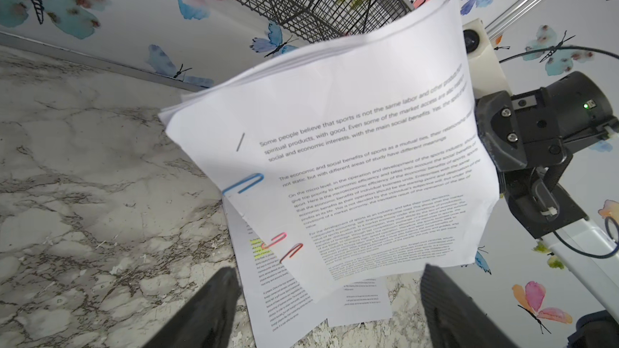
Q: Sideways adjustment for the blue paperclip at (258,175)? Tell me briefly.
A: Around 42 mm to the left.
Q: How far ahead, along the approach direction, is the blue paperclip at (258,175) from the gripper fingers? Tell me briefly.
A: 65 mm.
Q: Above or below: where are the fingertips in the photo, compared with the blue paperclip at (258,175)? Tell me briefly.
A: In the photo, the fingertips are below the blue paperclip at (258,175).
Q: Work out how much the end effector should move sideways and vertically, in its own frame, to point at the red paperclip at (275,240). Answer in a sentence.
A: Go 40 mm to the left and 67 mm down.
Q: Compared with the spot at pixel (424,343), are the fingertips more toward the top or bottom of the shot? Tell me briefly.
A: The fingertips are nearer the top of the shot than the spot at pixel (424,343).
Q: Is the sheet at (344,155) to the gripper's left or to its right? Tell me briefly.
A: The sheet at (344,155)? right.
